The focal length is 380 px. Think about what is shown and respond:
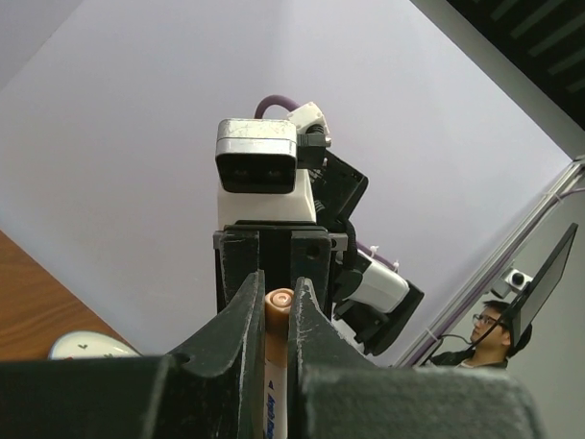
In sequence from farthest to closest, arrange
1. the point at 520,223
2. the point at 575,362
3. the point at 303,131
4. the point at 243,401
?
the point at 575,362
the point at 520,223
the point at 303,131
the point at 243,401

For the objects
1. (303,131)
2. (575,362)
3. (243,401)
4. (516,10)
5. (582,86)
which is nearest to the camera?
(243,401)

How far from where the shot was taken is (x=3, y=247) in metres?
0.69

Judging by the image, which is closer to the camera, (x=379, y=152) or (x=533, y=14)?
(x=379, y=152)

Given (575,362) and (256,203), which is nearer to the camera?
(256,203)

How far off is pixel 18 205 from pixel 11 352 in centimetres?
41.7

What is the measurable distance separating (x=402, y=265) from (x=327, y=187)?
1.833 ft

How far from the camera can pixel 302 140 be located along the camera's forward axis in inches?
7.82

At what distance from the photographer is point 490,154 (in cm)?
77.8

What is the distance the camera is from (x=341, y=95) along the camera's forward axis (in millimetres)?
791

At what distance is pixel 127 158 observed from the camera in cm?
80.6

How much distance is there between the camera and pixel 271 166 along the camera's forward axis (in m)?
0.20

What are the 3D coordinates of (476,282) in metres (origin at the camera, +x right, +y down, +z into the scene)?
(0.381, 0.131, 0.758)

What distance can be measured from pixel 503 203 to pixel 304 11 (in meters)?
0.59

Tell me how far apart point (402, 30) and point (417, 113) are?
179 mm

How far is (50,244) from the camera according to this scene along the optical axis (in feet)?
2.65

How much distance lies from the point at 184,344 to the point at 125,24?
0.91 meters

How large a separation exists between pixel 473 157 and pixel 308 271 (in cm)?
70.8

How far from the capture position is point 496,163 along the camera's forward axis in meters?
0.78

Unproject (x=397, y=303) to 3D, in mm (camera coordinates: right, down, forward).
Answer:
(141, 113, 500)

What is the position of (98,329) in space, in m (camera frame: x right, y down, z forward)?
(-0.364, 0.205, 0.702)

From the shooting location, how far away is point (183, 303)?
2.640 feet
